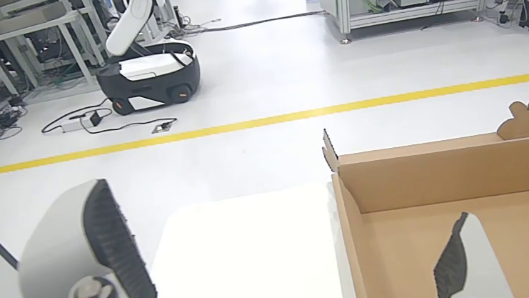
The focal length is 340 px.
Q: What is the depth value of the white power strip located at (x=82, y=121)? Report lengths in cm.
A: About 259.2 centimeters.
